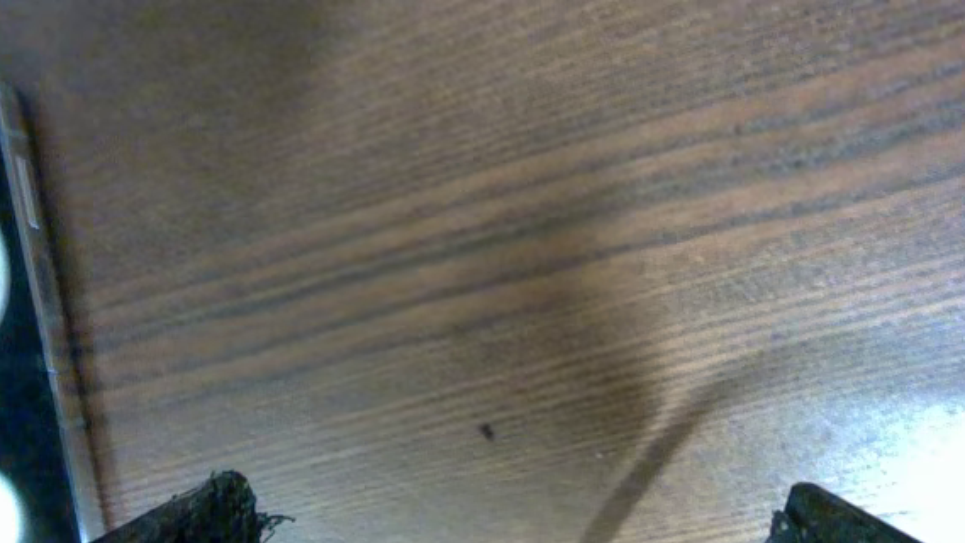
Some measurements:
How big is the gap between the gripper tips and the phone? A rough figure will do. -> 158 mm
